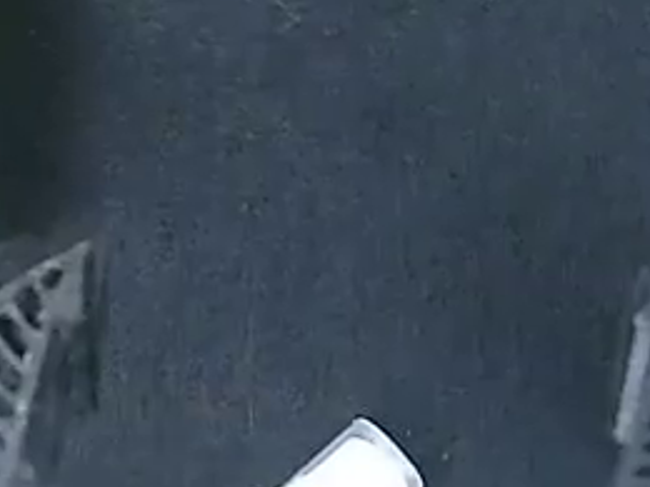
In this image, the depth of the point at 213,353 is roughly 23.6 cm.
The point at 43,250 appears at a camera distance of 24.0 cm.
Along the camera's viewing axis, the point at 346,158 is 24.8 cm out.
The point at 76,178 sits 24.5 cm from the camera.
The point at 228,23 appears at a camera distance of 25.6 cm.
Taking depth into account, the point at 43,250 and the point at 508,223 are 9.9 cm apart.
